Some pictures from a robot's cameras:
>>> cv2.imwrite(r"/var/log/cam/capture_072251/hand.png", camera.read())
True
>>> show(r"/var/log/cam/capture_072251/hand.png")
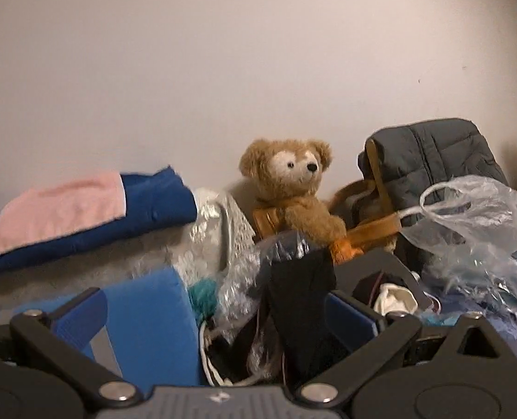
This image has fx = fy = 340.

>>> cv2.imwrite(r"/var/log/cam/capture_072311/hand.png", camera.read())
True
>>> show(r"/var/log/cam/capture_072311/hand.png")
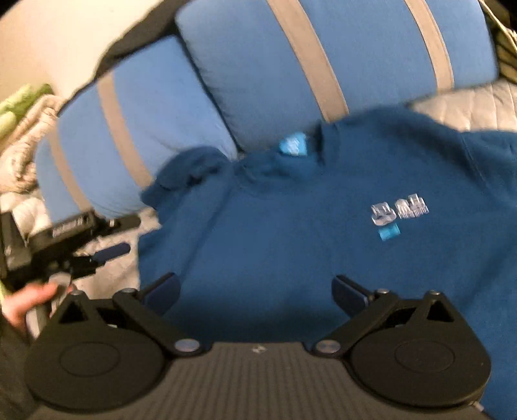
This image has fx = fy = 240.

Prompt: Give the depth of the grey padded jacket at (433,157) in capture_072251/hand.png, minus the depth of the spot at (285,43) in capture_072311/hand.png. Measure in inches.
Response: 24.7 inches.

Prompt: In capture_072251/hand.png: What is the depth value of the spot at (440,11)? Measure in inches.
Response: 53.4 inches.

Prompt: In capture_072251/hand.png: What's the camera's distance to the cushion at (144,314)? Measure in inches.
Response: 25.0 inches.

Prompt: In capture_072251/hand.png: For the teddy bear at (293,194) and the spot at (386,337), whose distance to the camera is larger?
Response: The teddy bear at (293,194).

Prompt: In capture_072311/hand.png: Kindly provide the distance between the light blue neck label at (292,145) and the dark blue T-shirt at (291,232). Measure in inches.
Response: 5.8 inches.

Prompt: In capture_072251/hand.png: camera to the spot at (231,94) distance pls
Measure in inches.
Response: 39.1 inches.

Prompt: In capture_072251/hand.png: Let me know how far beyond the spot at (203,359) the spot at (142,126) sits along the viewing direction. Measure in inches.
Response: 10.3 inches.

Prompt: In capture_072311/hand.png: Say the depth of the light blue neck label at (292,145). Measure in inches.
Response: 13.7 inches.

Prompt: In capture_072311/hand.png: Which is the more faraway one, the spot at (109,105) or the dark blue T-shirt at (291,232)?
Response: The spot at (109,105).

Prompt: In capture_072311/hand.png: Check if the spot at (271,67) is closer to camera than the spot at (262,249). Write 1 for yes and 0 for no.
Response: 0

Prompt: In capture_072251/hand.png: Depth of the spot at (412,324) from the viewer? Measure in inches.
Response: 3.3 inches.

